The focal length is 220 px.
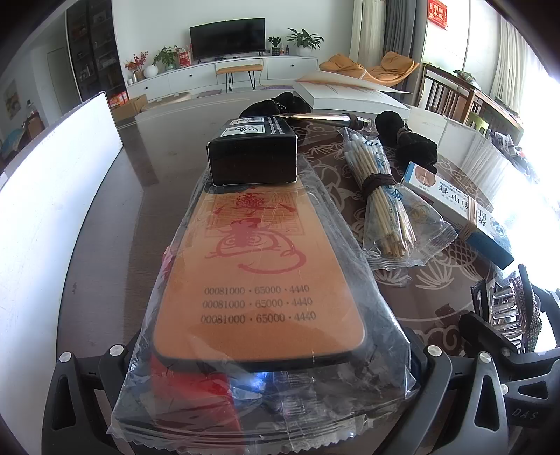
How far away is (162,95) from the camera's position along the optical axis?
6.494 ft

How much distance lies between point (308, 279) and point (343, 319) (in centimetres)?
2.1

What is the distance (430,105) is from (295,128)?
94.65 inches

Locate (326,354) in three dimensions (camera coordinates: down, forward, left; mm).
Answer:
(36, 62, -17)

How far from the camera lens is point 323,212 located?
0.403 feet

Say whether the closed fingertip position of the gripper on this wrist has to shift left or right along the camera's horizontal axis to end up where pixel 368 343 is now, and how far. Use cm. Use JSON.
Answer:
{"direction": "right", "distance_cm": 3.4}

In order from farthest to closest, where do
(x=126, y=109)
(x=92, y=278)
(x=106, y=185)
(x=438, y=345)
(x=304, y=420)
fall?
(x=126, y=109) > (x=106, y=185) > (x=92, y=278) > (x=438, y=345) > (x=304, y=420)

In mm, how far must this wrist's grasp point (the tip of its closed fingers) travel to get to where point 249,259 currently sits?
49

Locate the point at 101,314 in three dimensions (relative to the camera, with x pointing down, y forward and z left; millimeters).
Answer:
(51, 111, 123)

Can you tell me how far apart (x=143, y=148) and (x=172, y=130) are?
2.12 inches

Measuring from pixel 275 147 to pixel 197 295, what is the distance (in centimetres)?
9.9

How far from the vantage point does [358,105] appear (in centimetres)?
30.1

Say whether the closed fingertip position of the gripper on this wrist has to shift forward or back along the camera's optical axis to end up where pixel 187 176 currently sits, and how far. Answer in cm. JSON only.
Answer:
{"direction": "forward", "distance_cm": 6.3}

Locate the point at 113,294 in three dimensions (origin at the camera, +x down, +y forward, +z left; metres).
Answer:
(0.037, 0.120, 0.116)

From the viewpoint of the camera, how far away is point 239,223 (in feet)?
0.363

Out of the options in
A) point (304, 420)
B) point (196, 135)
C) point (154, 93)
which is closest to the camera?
point (304, 420)

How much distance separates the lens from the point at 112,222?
0.161 meters

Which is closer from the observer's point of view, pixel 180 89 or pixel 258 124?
pixel 258 124

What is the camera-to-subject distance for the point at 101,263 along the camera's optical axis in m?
0.135

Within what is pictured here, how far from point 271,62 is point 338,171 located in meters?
2.652

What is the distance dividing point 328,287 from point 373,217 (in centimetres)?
7.6

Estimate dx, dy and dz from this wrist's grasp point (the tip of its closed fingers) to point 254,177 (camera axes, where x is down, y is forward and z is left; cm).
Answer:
(-7.8, 1.0, 1.3)

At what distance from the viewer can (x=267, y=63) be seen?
6.193 ft

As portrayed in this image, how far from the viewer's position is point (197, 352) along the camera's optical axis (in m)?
0.061

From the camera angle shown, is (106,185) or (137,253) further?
(106,185)

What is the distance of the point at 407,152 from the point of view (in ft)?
0.618
